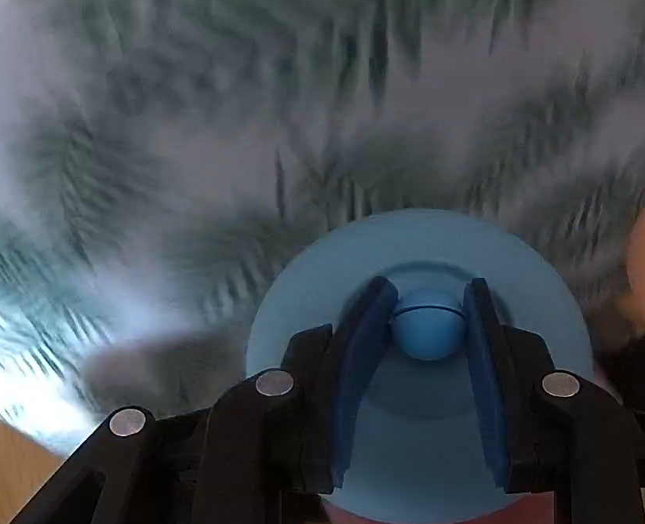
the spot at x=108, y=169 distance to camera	0.18 m.
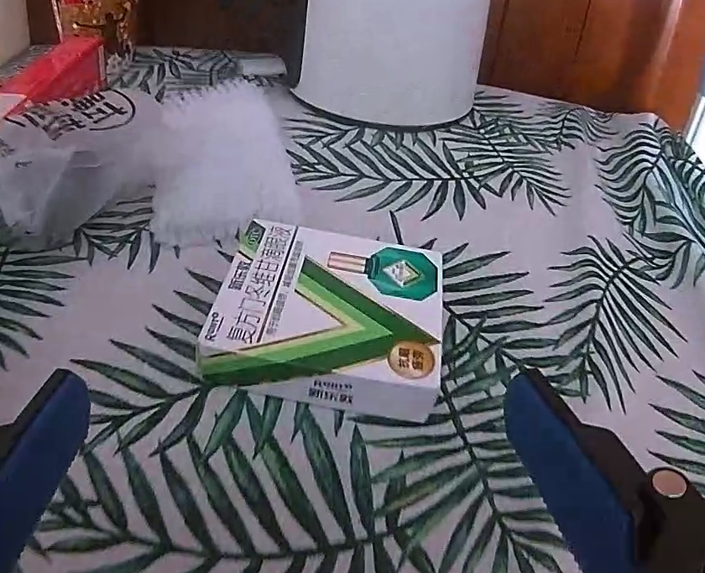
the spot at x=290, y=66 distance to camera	0.32 m.
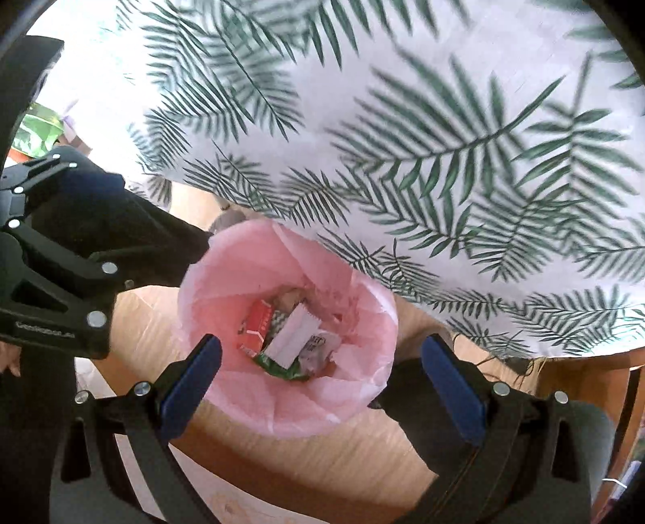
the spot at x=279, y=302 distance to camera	0.54 m.
